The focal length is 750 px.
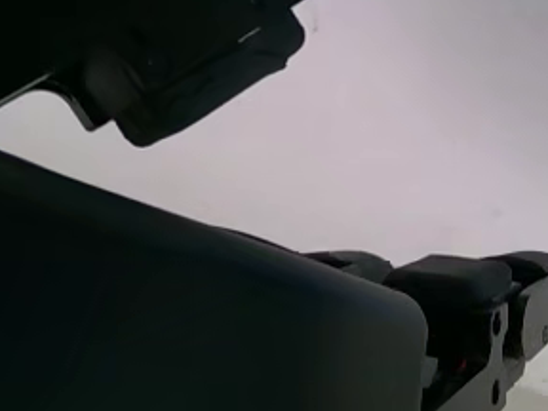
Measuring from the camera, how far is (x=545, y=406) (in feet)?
1.742

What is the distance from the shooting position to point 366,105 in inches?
14.72

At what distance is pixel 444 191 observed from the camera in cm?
39.9

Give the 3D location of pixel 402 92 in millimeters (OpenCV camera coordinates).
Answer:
(62, -55, 355)

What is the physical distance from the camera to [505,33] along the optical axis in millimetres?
301

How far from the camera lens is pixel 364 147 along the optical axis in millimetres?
401

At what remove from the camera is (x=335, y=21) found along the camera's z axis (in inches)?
13.34

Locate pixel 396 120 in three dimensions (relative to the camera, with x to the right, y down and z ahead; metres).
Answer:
(0.062, -0.043, 0.373)

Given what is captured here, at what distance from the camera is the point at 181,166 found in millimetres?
498

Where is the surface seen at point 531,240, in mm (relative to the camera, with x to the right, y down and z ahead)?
(140, 20, 399)

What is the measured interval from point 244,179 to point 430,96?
163mm

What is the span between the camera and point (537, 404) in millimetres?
532

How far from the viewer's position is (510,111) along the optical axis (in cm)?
33.4
